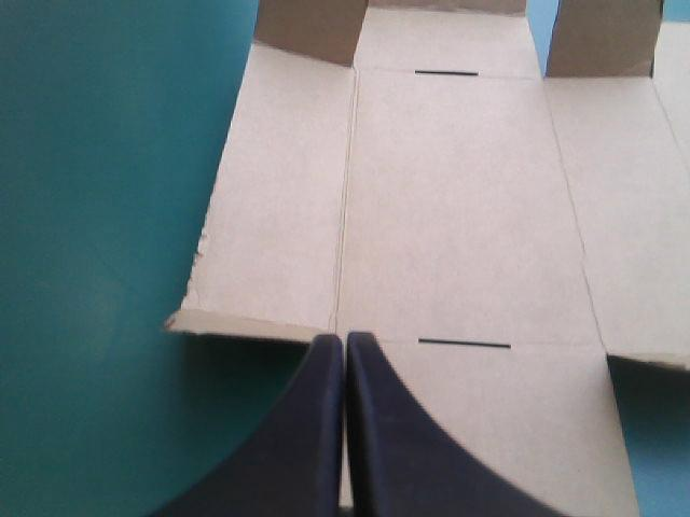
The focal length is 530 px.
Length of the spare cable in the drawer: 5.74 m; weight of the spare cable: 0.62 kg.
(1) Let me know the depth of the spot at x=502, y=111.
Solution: 455 mm
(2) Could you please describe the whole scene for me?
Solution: An unfolded piece of brown cardboard, with creases, flaps and two narrow dark slots, lies open over a blue-green surface. A dark, pointed shape, likely part of the gripper, reaches up from the bottom edge of the photo. Shadows fall on the surface beside and beneath the cardboard.
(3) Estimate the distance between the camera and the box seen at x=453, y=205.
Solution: 397 mm
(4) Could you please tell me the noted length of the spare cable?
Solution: The spare cable's noted length is 5.74 m.
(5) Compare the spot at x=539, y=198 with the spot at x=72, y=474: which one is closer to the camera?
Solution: the spot at x=72, y=474
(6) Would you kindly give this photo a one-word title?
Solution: Cardboard
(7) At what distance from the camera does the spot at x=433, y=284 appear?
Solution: 360 mm
